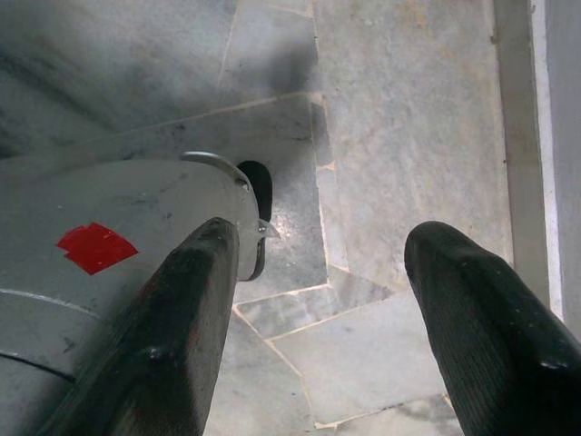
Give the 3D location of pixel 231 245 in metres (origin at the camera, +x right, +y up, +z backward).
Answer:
(-0.014, -0.008, -0.092)

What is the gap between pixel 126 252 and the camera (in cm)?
11.0

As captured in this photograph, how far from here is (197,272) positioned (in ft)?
0.230

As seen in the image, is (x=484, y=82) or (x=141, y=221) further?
(x=484, y=82)

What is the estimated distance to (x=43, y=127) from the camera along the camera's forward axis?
586 millimetres

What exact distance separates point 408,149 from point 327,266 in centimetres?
24.0

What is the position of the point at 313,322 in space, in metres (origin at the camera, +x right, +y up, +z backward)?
(0.044, -0.190, -0.647)

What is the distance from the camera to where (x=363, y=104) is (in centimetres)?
59.5

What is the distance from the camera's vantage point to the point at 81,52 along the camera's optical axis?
0.572 metres

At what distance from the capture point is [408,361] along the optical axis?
2.174 ft

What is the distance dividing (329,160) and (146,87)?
31.5cm

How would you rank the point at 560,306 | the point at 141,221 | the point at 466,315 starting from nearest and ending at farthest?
the point at 466,315 → the point at 141,221 → the point at 560,306

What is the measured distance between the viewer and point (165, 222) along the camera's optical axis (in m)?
0.131

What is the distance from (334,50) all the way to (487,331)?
592 millimetres

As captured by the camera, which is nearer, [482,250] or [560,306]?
[482,250]

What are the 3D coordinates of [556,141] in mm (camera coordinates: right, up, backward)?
(380, 103, -514)

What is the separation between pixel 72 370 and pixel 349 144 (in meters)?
0.565

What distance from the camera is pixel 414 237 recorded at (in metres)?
0.099

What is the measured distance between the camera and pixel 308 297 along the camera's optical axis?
64.0 centimetres

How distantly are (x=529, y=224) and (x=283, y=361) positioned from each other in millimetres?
474

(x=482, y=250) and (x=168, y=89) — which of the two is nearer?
(x=482, y=250)

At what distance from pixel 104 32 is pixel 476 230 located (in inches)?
27.11

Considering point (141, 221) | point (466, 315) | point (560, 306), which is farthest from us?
point (560, 306)
